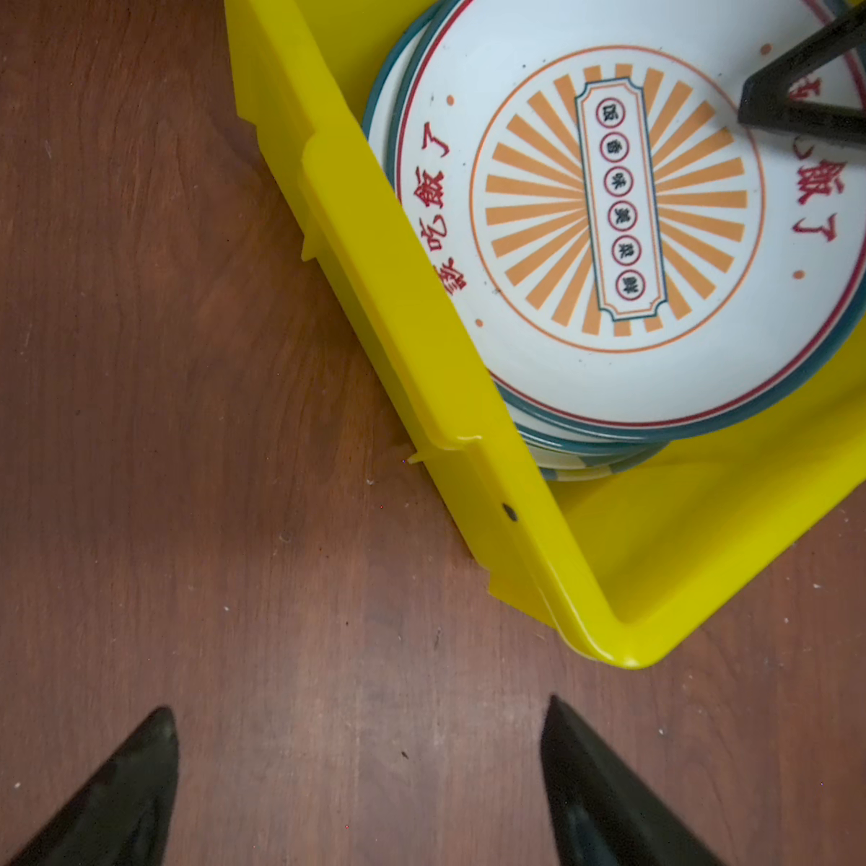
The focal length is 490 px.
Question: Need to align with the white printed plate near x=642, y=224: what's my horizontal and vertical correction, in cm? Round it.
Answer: 12 right, then 8 up

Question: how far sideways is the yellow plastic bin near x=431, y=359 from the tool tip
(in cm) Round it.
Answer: 2 right

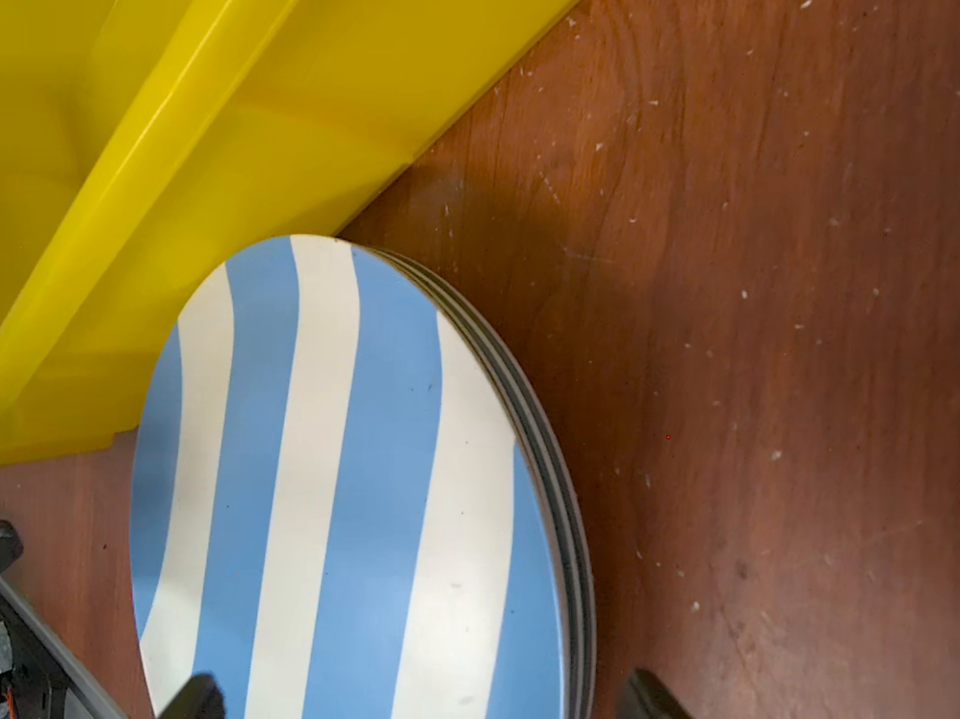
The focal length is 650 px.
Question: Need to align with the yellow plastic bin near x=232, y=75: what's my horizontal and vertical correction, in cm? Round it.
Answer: 4 left, then 7 up

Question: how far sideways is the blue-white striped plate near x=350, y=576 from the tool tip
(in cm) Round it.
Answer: 2 left

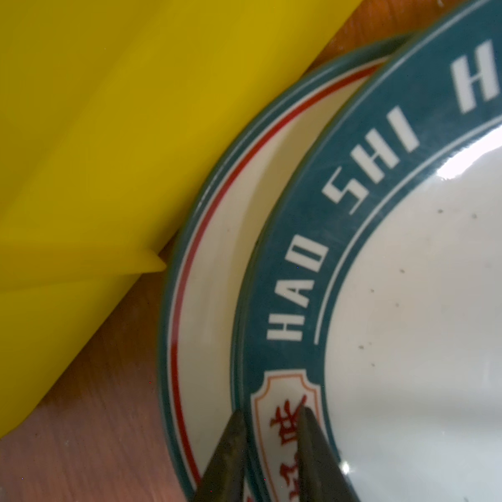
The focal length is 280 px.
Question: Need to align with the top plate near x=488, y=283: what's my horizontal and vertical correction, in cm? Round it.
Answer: 7 right, then 4 up

